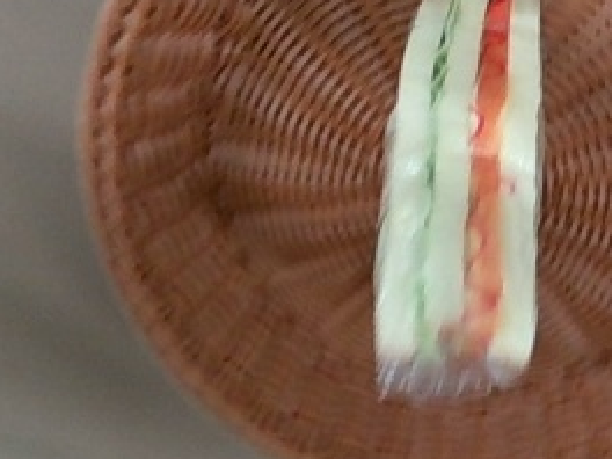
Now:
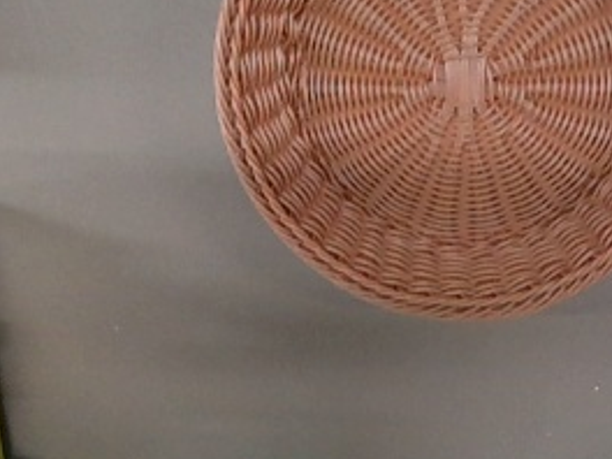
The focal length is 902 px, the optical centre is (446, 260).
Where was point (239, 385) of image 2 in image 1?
[33, 420]
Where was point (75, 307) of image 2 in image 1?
out of view
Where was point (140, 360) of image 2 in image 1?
out of view
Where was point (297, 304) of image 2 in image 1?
[138, 356]
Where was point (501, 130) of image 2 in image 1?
hidden
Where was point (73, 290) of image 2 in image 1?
out of view
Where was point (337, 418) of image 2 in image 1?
out of view
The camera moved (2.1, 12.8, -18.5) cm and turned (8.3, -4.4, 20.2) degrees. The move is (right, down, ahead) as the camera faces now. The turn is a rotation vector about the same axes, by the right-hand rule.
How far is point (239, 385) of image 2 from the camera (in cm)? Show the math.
Same point in image 1: (33, 420)
Lens distortion: small
Without the rotation = (33, 420) rotated by (-8.3, 4.4, -20.2) degrees = (200, 676)
Shift in y = 676 - 385 = 291 px
Pixels from centre = 676 - 260 = 416 px
Depth = (focal length * move down - pixels from centre * move ahead) / shift = (902 * 12.8 - 416 * (-18.5)) / 291 = (11545.6 - (-7696)) / 291 = 19241.6 / 291 = 66.1 cm
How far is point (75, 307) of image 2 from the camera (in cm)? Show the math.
Same point in image 1: out of view, so can't triangulate
Depth by eye: about 64.7 cm
